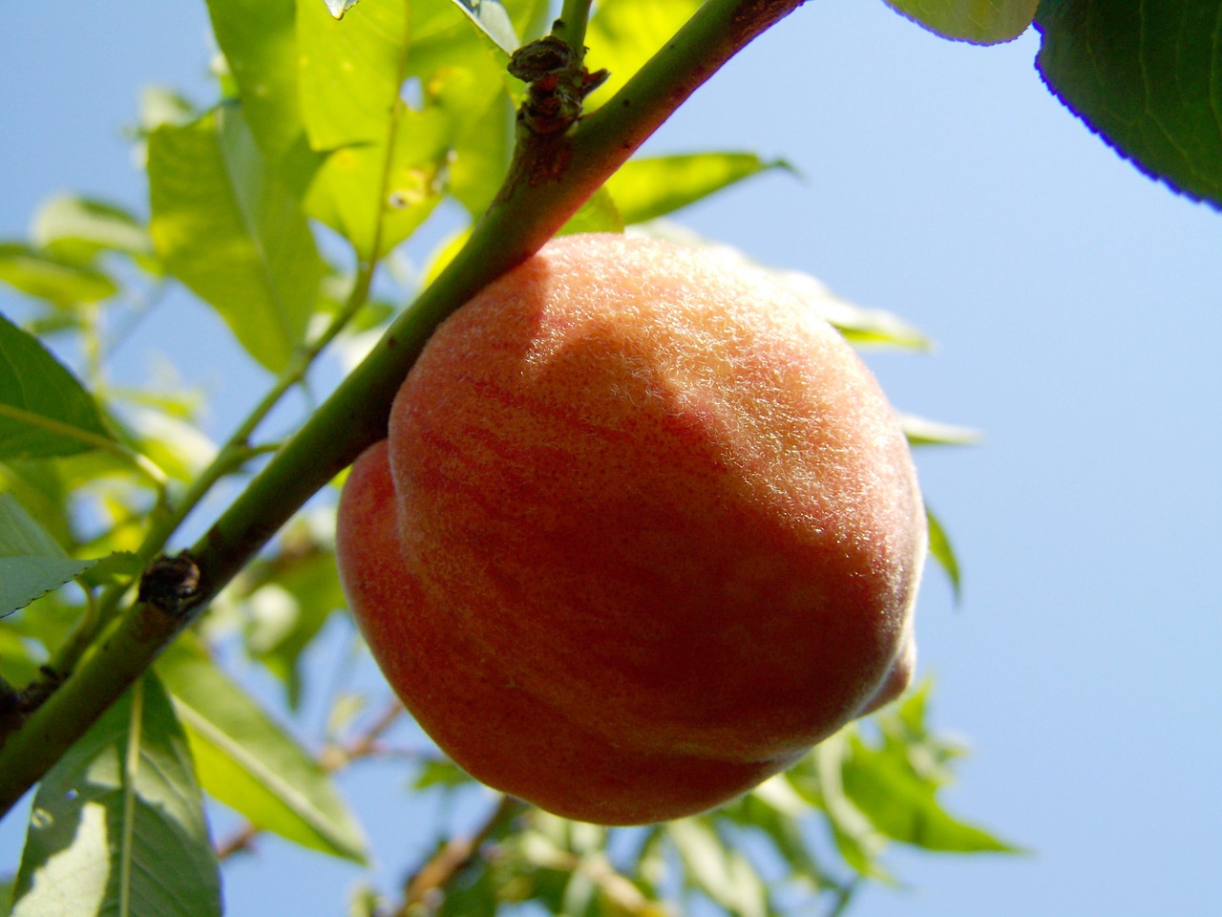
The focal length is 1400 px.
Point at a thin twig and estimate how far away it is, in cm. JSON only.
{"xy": [328, 764], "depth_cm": 33.5}
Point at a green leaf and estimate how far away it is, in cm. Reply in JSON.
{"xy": [232, 234], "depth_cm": 23.2}
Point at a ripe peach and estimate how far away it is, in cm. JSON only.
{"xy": [637, 533], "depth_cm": 15.4}
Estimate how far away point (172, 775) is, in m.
0.198
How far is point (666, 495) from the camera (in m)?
0.154
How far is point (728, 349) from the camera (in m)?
0.162
